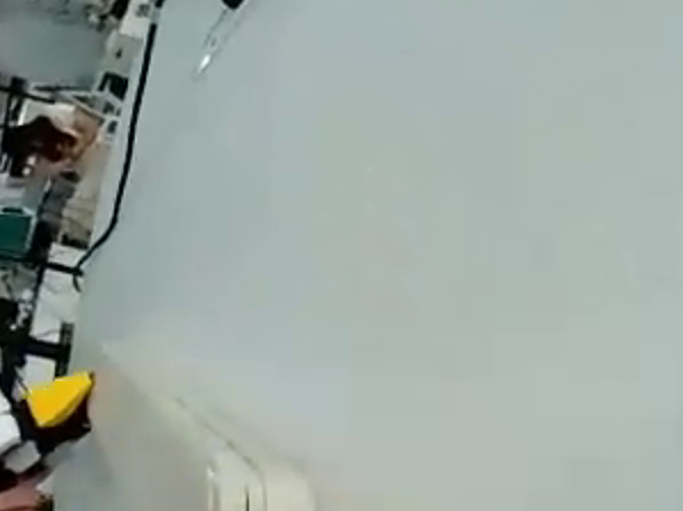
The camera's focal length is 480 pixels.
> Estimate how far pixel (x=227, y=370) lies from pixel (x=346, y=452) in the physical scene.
About 3.5 inches
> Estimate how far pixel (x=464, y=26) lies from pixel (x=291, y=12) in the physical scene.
About 6.1 inches
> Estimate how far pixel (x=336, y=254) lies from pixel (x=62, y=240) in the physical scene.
About 89.2 inches
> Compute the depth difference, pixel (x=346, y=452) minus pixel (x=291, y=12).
About -5.2 inches
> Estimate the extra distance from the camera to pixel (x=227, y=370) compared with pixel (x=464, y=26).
About 2.5 inches
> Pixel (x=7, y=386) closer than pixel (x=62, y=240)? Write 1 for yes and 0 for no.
1
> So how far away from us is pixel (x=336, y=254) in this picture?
About 6.6 inches
